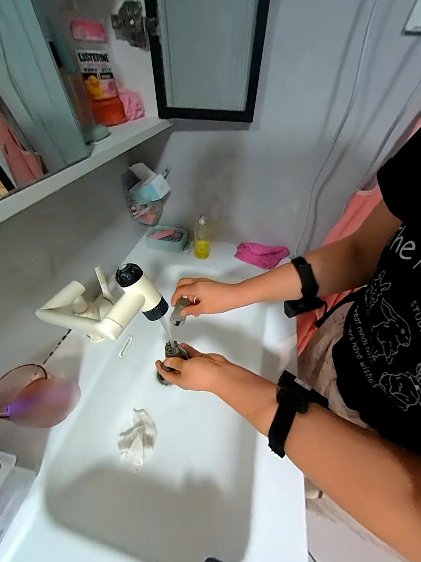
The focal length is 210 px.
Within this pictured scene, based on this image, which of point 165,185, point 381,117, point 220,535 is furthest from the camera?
point 165,185

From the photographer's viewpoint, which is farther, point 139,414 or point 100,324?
point 139,414

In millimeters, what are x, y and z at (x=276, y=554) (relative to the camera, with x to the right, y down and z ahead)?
(89, 365, 277)

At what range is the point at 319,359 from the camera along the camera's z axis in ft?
1.325

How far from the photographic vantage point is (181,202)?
0.686 meters

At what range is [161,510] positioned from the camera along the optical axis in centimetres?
32.9

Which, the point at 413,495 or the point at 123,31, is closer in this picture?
the point at 413,495

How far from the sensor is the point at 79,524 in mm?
297

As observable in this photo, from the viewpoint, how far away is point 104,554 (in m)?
0.273

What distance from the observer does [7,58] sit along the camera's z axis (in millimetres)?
449

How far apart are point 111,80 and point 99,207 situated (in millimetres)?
284

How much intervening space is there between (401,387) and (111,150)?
456 mm

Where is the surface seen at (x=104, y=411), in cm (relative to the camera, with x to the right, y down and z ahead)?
(-22.6, 27.7, 44.1)

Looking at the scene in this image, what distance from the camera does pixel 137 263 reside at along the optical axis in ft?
2.172

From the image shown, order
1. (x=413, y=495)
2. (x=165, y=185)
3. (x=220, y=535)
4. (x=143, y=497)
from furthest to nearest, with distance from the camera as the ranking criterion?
(x=165, y=185) > (x=143, y=497) > (x=220, y=535) > (x=413, y=495)

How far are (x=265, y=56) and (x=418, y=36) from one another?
0.235 meters

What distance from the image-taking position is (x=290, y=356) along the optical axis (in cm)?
44.5

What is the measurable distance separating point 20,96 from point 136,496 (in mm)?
930

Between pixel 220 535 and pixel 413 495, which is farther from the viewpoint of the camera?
pixel 220 535

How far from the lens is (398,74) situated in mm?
357

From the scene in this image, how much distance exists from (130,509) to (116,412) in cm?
16.5

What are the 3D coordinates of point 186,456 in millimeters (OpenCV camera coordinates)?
(-48, 350, 413)

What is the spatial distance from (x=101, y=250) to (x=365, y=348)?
27.76 inches
